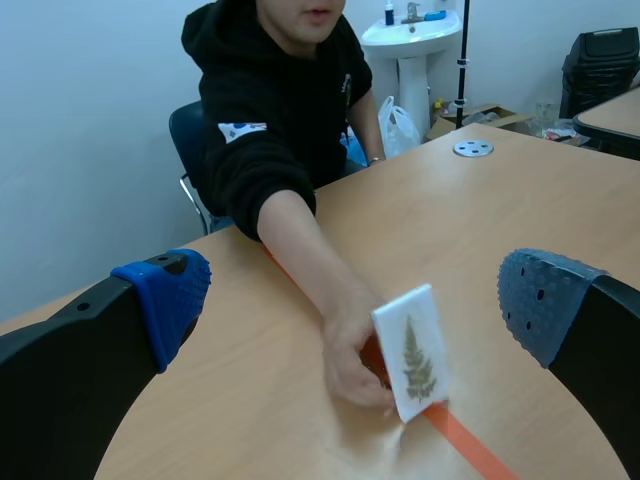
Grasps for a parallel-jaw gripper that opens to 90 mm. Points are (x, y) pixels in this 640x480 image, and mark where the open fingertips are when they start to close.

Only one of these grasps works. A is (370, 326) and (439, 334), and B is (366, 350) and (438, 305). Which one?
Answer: B

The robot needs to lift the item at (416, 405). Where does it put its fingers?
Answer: [[360, 351], [448, 307]]

